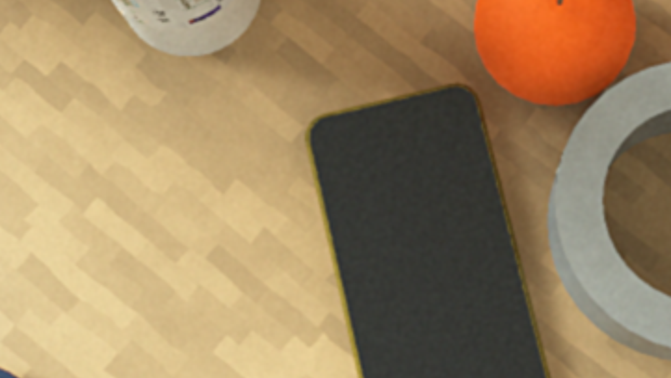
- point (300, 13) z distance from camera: 63.3 cm
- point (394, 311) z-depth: 59.8 cm
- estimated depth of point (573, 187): 56.1 cm
